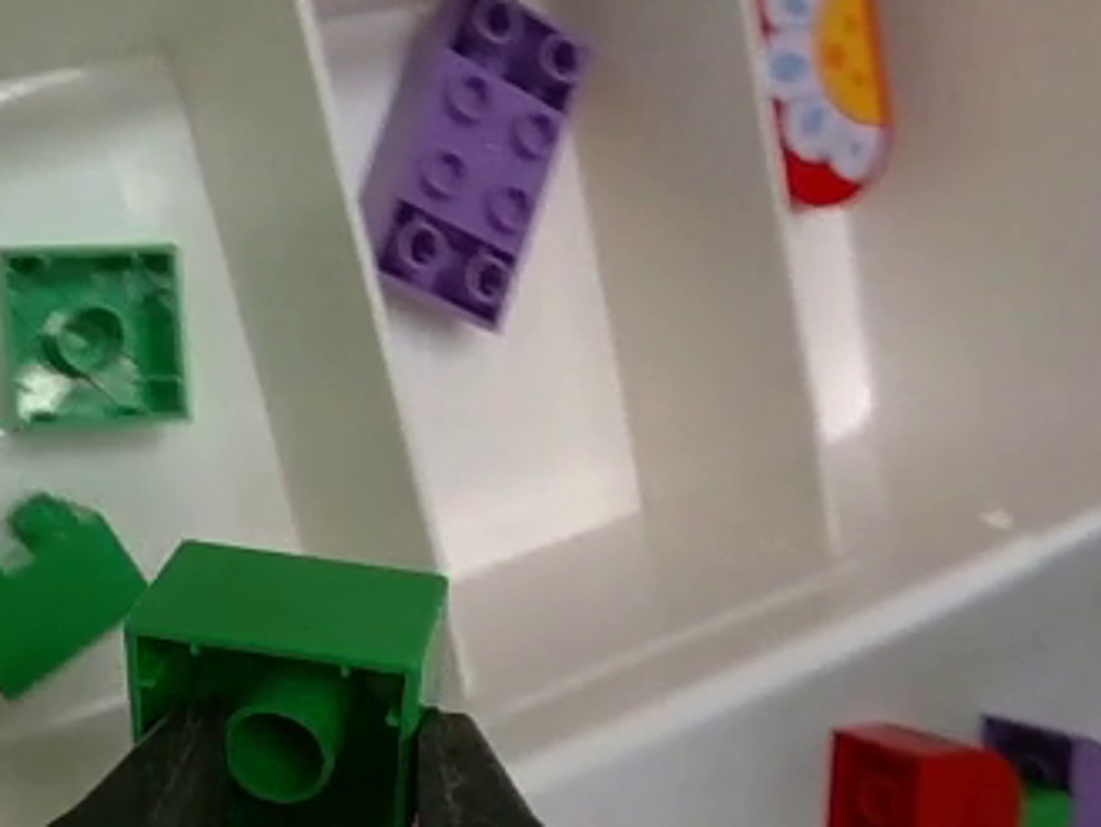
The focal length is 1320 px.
Operator: Is it true that the purple brick at x=470, y=145 is closer to the camera than the bright green rectangular plastic brick at x=312, y=647?
Robot: no
Operator: If a grasp were aimed at the exact centre of this view, on which side of the gripper would the bright green rectangular plastic brick at x=312, y=647 be, left or right?
Robot: left
